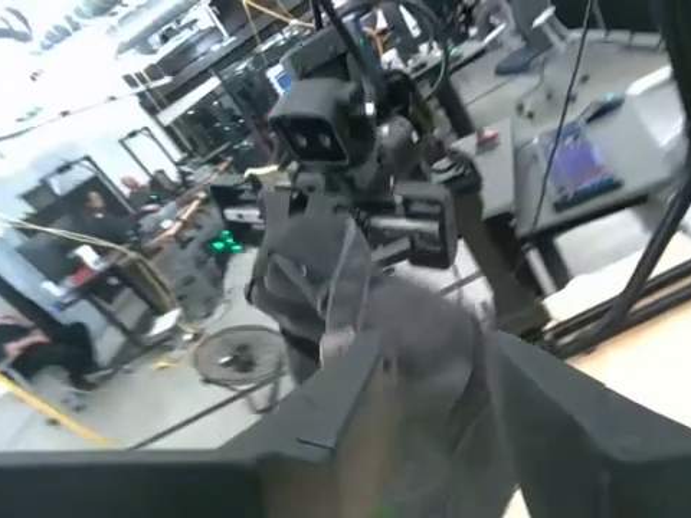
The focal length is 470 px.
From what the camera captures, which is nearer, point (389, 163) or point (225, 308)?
point (389, 163)

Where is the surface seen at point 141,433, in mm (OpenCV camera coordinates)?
(-1436, 1243, 3413)

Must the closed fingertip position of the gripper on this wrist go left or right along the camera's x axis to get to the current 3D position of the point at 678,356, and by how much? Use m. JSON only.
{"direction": "right", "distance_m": 0.502}

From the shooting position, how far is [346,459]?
0.065 meters

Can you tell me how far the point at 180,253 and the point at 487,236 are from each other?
4415 millimetres

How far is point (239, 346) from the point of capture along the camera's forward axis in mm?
2706

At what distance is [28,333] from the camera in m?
4.265

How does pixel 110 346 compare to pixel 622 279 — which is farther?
pixel 110 346

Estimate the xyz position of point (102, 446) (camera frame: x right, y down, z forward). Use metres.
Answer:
(-1.784, 1.391, 3.576)

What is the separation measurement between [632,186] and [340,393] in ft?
3.638

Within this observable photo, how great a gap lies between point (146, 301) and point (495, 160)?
394.9 cm

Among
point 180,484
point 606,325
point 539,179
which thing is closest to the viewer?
point 180,484

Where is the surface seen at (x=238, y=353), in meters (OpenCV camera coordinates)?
(-0.604, 0.538, 2.713)

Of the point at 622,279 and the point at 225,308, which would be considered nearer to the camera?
the point at 622,279

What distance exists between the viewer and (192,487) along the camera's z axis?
0.037 metres

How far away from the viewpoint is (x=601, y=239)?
6.998ft

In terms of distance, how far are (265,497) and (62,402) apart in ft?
17.645

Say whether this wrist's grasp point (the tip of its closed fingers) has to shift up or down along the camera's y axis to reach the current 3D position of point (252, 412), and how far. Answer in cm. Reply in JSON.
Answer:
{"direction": "down", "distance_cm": 90.7}

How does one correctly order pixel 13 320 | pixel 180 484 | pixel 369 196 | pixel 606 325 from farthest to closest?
pixel 13 320
pixel 606 325
pixel 369 196
pixel 180 484

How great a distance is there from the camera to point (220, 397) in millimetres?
3192

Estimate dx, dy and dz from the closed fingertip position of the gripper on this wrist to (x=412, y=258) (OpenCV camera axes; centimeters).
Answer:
(2.3, -2.1, 18.7)

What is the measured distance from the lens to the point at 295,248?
277 mm

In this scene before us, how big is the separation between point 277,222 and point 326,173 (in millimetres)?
48

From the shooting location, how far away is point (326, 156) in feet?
0.995

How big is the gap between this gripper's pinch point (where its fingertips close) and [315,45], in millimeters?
299

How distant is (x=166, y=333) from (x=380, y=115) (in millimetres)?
4301

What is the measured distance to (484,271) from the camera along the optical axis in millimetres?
720
